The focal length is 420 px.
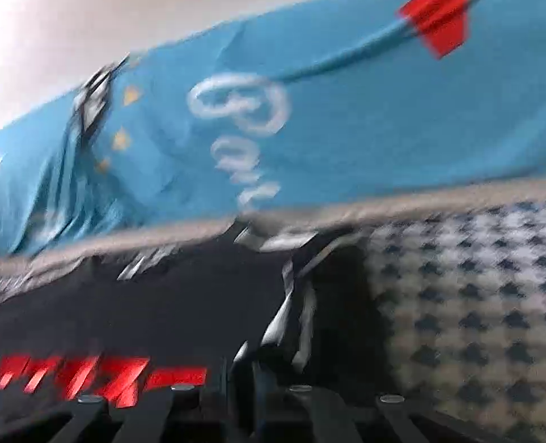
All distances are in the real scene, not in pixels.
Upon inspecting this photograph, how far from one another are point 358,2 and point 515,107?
143 millimetres

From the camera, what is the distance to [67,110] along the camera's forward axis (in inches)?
16.24

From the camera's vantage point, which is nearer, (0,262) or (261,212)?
(261,212)

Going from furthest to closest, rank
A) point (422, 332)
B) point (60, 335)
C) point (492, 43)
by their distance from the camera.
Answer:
point (60, 335) > point (492, 43) > point (422, 332)

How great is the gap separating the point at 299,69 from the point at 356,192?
106mm

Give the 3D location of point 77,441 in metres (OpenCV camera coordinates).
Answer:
(-0.035, 0.040, 0.064)

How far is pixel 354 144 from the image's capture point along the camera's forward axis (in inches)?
12.49

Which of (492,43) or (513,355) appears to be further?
(492,43)

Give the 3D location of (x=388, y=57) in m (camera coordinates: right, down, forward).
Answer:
(0.087, -0.123, 0.290)

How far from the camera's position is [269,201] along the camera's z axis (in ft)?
1.166

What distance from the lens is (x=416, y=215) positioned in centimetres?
29.4

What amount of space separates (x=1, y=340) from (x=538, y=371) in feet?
1.348

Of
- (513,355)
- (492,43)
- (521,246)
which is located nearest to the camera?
(513,355)

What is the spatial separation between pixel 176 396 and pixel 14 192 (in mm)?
493

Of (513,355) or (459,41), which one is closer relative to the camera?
(513,355)

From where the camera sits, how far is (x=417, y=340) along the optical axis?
20.4 cm

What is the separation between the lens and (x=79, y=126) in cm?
40.2

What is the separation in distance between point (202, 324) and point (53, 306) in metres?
0.168

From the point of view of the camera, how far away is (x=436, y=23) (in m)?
0.271

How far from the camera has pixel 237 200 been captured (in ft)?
1.204

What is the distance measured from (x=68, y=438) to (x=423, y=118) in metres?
0.298

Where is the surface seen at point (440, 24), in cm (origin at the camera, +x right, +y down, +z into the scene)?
(12.5, -14.7, 27.1)

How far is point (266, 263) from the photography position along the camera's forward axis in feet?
0.954
